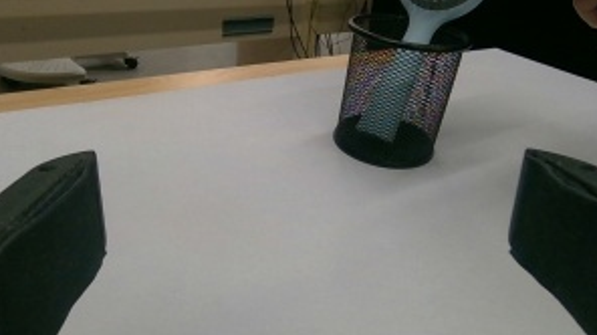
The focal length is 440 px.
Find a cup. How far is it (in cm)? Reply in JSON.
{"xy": [402, 73], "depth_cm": 30.2}
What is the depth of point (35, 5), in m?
1.254
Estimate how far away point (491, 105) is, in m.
0.463
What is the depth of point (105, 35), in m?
1.400
